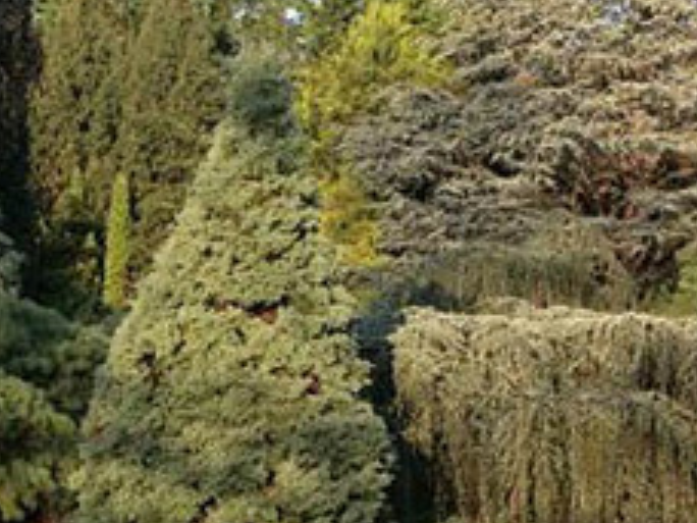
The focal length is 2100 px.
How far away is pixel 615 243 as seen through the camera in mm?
31997

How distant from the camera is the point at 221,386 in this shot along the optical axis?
52.1 feet

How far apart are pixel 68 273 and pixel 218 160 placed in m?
12.7

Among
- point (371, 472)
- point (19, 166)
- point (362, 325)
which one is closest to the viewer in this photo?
point (371, 472)

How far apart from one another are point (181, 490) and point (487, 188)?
17223mm

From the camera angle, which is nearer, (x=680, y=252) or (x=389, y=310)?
(x=389, y=310)

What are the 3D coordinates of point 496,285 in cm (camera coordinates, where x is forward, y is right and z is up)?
(2181, 153, -26)

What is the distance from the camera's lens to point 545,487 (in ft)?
54.2

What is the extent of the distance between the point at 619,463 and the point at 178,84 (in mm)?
15239

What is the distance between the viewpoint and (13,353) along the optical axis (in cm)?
1826

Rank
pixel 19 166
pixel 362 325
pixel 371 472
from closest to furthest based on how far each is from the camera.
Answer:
pixel 371 472 < pixel 362 325 < pixel 19 166

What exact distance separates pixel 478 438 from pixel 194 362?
2483 millimetres

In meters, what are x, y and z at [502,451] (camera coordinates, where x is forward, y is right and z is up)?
(16.61, 1.21, -1.50)

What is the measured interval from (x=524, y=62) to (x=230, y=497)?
1954 centimetres

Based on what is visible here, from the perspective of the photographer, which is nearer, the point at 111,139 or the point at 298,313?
the point at 298,313

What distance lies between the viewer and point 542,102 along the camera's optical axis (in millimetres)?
32949

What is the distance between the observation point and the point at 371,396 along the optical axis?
18.2 metres

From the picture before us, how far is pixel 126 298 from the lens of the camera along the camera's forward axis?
92.5ft

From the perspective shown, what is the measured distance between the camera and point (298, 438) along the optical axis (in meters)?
15.7

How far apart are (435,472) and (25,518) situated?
339 centimetres

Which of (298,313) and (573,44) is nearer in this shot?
(298,313)

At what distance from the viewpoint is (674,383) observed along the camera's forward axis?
60.2 ft

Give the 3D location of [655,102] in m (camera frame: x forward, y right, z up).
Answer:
(32.75, 4.71, 2.44)
